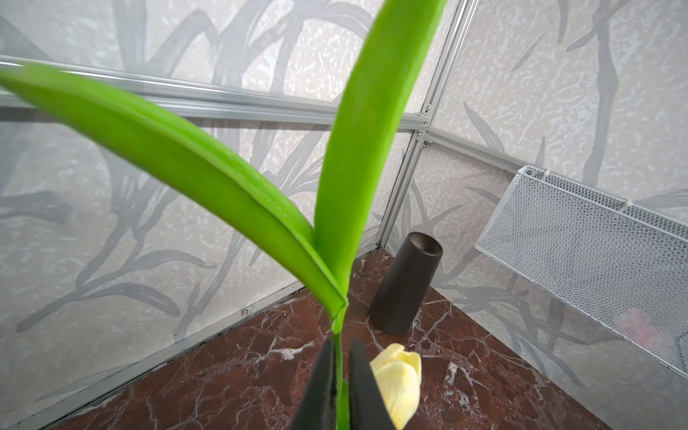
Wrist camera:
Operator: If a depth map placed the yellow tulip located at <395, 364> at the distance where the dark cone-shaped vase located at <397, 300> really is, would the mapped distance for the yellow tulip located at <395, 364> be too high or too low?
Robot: Too high
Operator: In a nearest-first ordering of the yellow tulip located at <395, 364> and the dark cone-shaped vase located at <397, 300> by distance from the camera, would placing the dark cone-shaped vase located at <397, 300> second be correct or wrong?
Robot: Correct
